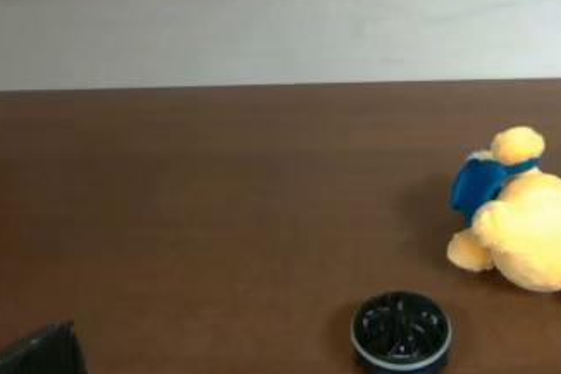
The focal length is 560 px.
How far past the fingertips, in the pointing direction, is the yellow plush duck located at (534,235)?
Approx. 0.184 m.
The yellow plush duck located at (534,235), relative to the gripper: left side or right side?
Right.
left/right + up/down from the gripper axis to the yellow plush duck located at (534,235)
Right 0.100 m, then down 0.102 m.
